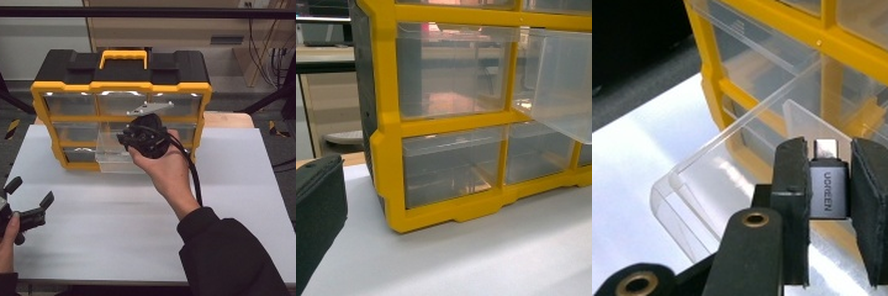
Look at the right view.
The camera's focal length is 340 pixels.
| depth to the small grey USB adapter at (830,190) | 8.8cm. |
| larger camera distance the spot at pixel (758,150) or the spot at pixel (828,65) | The spot at pixel (758,150). |
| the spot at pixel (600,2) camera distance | 130.4cm. |
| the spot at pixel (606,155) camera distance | 43.7cm. |
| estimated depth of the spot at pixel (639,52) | 151.5cm. |
